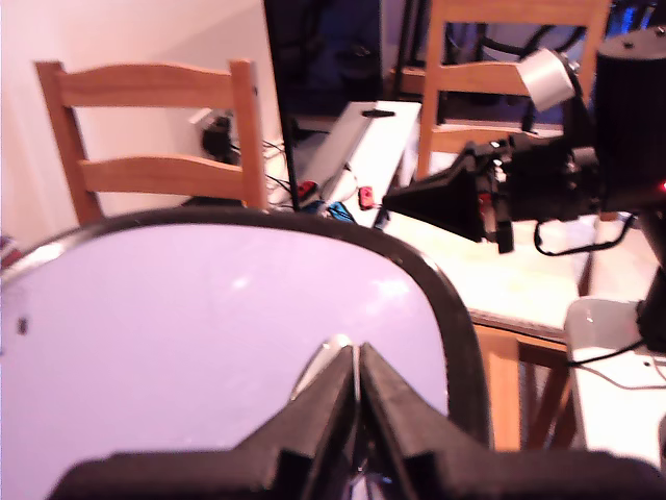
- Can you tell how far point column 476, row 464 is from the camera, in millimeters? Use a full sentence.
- In camera coordinates, point column 476, row 464 has a depth of 55 millimeters.
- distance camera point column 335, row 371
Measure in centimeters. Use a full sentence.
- Point column 335, row 371 lies at roughly 11.1 centimeters from the camera.
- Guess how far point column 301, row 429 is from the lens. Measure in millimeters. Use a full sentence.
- Looking through the camera, point column 301, row 429 is about 86 millimeters away.
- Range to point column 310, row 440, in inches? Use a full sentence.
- Point column 310, row 440 has a depth from the camera of 3.2 inches.
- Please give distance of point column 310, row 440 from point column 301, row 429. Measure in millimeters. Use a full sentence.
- From point column 310, row 440 to point column 301, row 429 it is 4 millimeters.
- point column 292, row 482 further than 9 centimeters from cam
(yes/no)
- no
